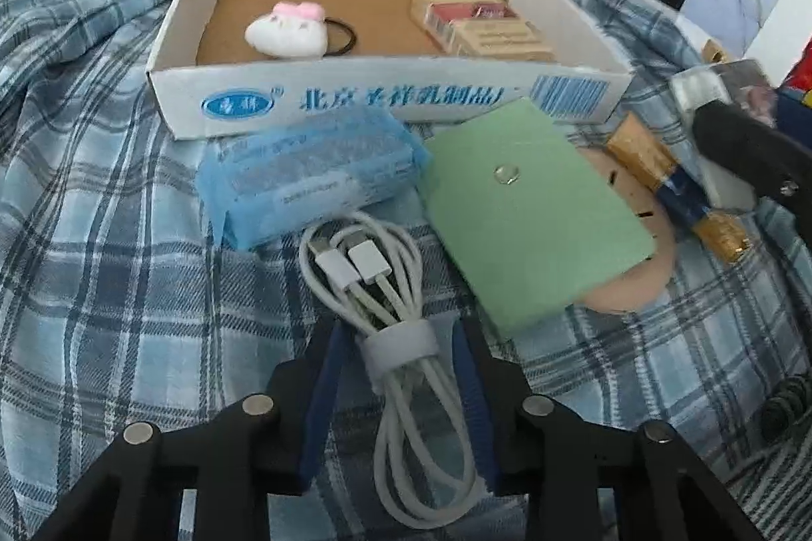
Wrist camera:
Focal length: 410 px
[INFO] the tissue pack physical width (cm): 3.6
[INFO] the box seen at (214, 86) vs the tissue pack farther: box
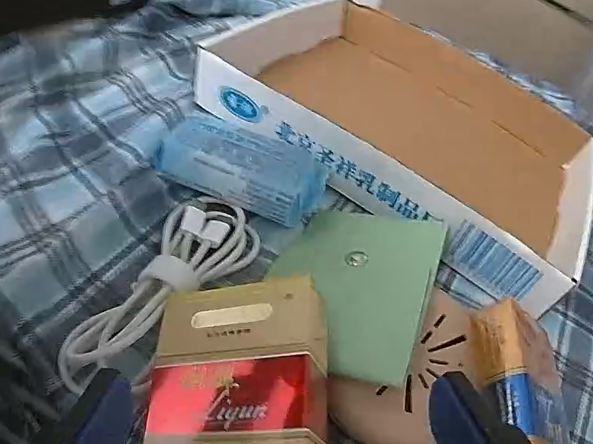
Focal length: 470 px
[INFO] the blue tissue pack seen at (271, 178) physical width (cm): 3.6
